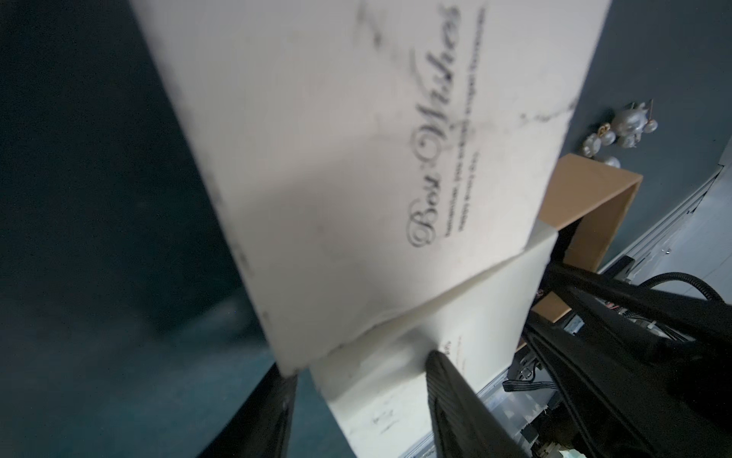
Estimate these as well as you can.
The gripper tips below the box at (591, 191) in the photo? Yes.
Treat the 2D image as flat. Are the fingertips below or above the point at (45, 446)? In the 2D image, the fingertips are above the point at (45, 446).
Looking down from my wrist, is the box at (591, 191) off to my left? no
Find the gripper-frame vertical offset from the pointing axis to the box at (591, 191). Shift 4.0 centimeters up.
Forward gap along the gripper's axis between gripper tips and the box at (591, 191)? Around 6.9 centimeters to go.
